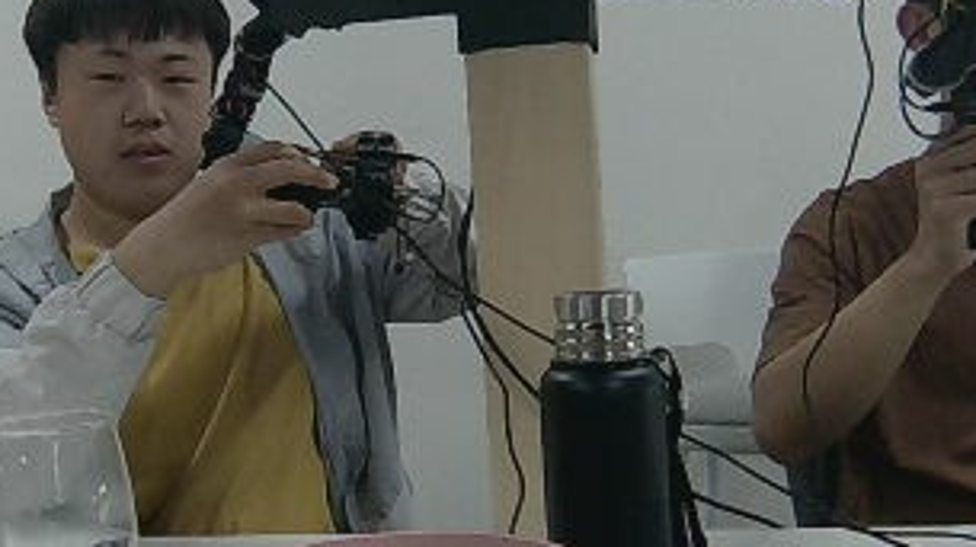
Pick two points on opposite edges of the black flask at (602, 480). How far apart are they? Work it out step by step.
True size ~ 6.8 cm
Edges: (546, 483), (671, 478)
Size in the image = sqrt((671 - 546)**2 + (483 - 478)**2) = 125 px
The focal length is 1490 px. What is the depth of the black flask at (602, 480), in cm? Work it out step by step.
Distance = focal length * true size / size in the image = 1490 * 6.8 / 125 = 81.1 cm
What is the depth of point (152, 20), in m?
1.349
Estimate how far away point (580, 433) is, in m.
0.820
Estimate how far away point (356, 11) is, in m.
1.171
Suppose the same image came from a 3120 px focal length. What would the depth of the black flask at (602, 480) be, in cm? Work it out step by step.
Distance = focal length * true size / size in the image = 3120 * 6.8 / 125 = 169.7 cm
